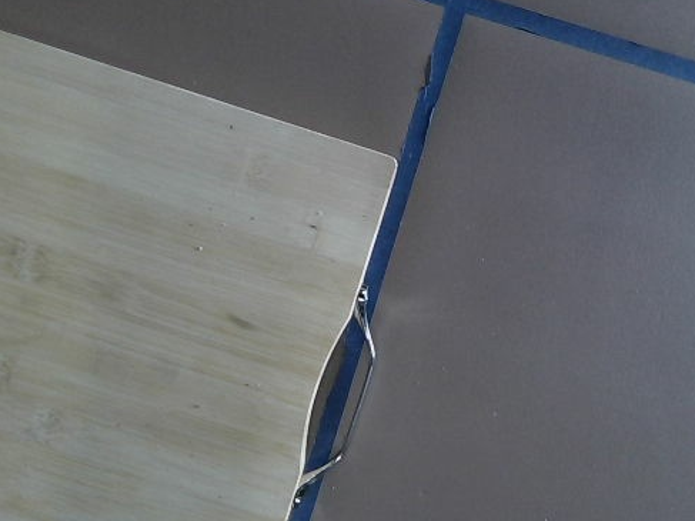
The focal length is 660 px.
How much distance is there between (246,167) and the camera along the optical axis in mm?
328

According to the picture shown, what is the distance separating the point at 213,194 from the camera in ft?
1.079

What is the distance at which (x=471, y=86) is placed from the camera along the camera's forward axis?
12.94 inches

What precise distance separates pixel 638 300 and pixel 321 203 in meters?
0.168

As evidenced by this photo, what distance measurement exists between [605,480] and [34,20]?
372 mm

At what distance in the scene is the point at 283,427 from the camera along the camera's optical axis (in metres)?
0.331

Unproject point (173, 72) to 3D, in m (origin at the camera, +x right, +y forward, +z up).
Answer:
(-0.086, 0.338, 0.094)

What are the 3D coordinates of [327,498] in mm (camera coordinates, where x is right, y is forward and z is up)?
(-10, 342, -124)

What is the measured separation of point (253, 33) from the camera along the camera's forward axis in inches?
13.18

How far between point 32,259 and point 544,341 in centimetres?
26.0

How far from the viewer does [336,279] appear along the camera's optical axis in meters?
0.326

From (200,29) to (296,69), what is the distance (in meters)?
0.051

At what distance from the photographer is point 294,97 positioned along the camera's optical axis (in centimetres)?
33.4

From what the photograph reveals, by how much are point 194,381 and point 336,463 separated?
0.083 meters

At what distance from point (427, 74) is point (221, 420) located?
0.659 feet

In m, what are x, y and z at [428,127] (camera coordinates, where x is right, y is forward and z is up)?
(0.041, 0.331, 0.067)

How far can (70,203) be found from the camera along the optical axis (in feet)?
1.095

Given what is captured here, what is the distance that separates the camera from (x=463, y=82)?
1.079ft
